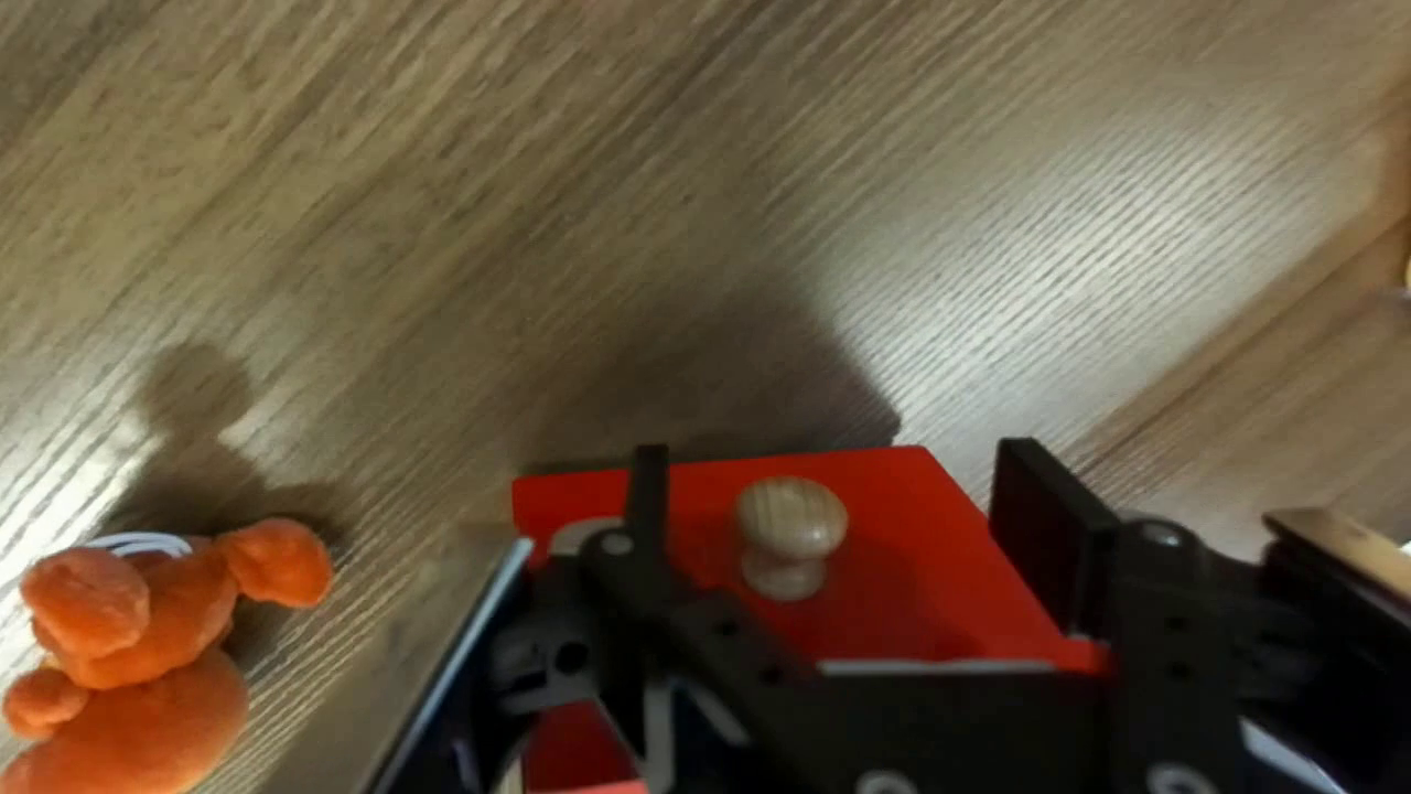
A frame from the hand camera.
| grip width for the round wooden knob at [790, 514] | 2.2 cm. |
